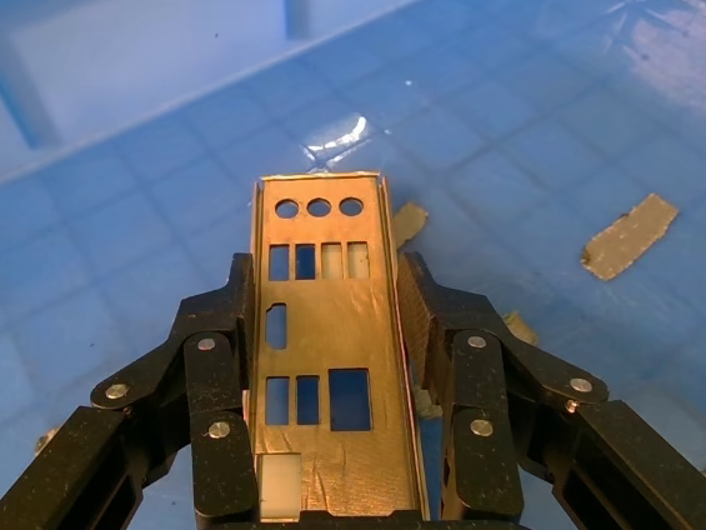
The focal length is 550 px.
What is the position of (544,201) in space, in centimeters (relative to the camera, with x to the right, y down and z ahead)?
(9.1, -3.1, 27.4)

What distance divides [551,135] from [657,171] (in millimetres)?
53

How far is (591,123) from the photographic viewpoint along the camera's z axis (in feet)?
1.013

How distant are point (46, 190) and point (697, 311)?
30.9 cm

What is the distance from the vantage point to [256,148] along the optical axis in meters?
0.289

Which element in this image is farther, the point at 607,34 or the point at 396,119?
the point at 607,34

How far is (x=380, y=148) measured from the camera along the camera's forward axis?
292 mm

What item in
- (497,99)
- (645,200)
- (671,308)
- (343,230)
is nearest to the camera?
(343,230)

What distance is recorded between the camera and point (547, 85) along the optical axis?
1.075ft

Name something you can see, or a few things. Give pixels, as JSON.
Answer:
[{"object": "long rectangular plate", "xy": [320, 340]}]

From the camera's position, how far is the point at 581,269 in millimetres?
249

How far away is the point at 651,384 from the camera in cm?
21.9

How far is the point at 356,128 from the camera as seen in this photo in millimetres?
300

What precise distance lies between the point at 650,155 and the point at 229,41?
233 mm

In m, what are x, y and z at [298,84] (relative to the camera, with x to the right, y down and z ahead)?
(-0.034, -0.108, 0.323)

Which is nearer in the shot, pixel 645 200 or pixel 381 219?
pixel 381 219

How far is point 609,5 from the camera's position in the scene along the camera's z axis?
1.246 ft

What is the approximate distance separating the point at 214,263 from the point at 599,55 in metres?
0.267
